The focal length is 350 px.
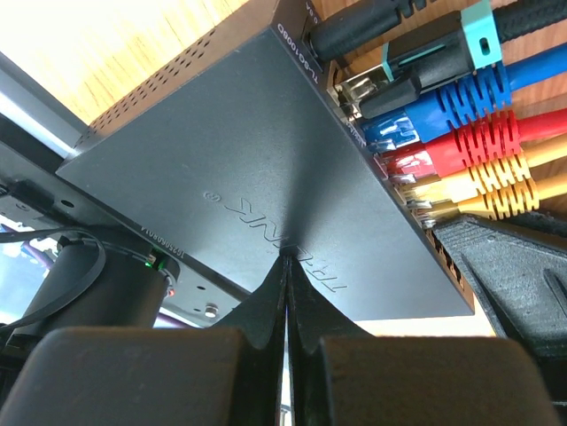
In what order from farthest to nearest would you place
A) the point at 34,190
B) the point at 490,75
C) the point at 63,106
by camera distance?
the point at 34,190 > the point at 63,106 > the point at 490,75

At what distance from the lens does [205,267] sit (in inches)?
8.83

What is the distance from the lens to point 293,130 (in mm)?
85

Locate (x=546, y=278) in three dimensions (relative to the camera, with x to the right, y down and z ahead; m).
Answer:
(0.083, 0.020, 0.111)

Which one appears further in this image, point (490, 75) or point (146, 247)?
point (146, 247)

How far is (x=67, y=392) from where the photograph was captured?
29 millimetres

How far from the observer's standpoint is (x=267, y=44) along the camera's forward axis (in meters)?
0.067

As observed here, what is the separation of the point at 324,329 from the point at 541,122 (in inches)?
2.79

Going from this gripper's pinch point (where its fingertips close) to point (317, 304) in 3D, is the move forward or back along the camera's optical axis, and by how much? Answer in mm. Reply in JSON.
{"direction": "back", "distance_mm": 58}

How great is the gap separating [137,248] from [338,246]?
117 mm

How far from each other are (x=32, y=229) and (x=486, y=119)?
0.838 feet

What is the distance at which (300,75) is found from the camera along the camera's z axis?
72 millimetres

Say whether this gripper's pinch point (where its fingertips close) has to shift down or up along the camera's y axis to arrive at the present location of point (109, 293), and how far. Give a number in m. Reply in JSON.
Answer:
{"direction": "down", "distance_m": 0.019}

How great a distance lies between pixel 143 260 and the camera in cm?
19.1

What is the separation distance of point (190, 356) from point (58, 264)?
0.191m

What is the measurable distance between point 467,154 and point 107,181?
11.4cm

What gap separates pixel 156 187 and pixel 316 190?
56 mm

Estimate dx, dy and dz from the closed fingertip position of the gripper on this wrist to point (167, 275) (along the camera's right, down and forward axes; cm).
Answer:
(-7.2, 1.6, 5.9)

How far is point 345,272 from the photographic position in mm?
147

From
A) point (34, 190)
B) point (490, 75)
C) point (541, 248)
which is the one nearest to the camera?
point (490, 75)

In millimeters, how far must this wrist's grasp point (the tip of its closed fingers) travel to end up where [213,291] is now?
121

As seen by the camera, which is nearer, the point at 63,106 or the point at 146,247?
the point at 63,106

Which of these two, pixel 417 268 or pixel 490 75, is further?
pixel 417 268

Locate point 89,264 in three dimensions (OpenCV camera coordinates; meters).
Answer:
(-0.104, 0.026, 0.178)

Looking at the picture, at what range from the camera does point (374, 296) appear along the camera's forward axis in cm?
16.2

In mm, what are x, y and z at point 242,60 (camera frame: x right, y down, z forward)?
(-10, -32, 72)

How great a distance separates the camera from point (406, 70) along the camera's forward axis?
0.074 metres
